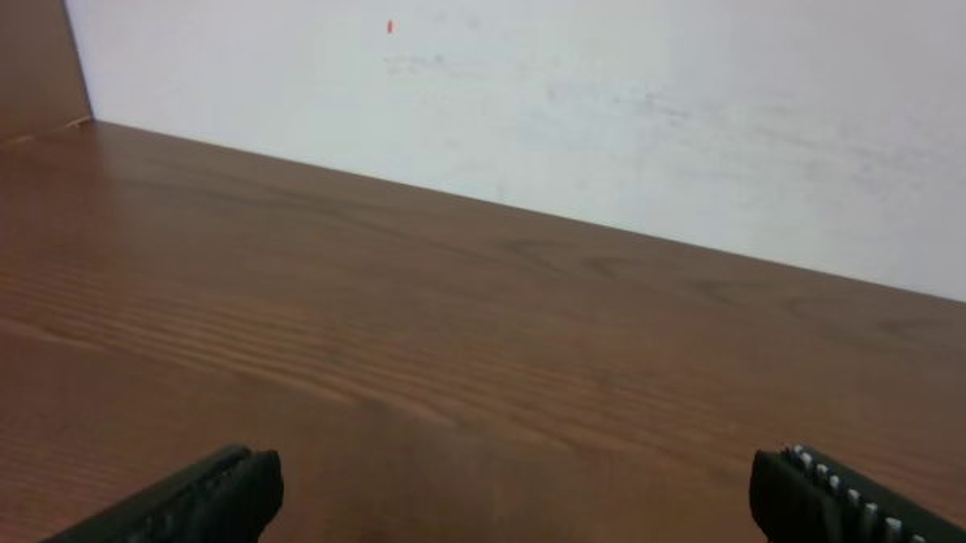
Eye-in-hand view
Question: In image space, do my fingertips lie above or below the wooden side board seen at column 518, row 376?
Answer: Below.

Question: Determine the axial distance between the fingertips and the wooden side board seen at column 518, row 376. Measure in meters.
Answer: Approx. 0.248 meters.

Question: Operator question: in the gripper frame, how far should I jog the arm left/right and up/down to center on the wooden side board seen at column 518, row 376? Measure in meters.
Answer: 0.001 meters left, then 0.153 meters down.

